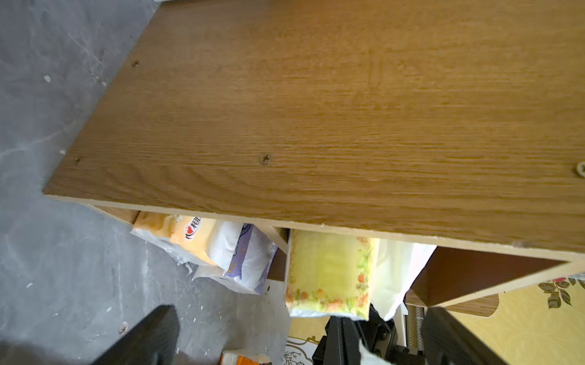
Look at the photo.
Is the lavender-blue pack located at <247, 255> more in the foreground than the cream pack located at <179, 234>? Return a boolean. False
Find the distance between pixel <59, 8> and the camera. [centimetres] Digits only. 19.0
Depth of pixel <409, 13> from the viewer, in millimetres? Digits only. 180
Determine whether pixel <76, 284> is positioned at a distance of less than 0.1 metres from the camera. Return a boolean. False
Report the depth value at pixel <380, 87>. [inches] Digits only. 6.2
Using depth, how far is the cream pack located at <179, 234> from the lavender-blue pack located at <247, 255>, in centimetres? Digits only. 10.9
